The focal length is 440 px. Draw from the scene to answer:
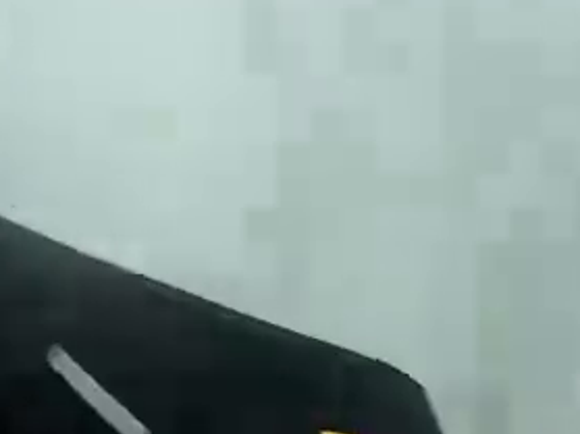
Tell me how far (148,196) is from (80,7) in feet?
1.23

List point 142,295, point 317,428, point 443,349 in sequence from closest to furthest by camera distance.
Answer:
point 317,428, point 142,295, point 443,349

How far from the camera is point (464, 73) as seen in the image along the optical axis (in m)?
0.65

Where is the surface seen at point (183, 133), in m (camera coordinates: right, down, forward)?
(-0.165, -0.134, 0.682)

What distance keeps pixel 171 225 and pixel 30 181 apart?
0.29m

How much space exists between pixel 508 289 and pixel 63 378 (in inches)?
26.36

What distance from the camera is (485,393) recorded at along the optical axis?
0.69 meters

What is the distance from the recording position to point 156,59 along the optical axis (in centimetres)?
67.0

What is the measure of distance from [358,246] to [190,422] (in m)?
0.40

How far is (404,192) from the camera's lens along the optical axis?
0.67 m

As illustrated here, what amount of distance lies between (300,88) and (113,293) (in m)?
0.42

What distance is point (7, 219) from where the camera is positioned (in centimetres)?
71.0

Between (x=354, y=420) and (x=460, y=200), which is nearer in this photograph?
(x=354, y=420)

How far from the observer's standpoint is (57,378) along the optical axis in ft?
1.11

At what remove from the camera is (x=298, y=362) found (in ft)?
1.90

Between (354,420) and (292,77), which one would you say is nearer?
(354,420)

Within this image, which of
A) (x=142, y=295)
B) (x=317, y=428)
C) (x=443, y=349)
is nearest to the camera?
(x=317, y=428)

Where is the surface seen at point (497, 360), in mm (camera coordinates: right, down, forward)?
(384, 231, 686)

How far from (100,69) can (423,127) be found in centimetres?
53.9

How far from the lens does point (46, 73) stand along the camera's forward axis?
0.68 metres

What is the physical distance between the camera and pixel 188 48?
0.67 m

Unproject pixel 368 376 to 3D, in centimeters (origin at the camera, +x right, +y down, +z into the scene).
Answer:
(12.5, 22.2, 60.3)

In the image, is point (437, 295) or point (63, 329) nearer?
point (63, 329)
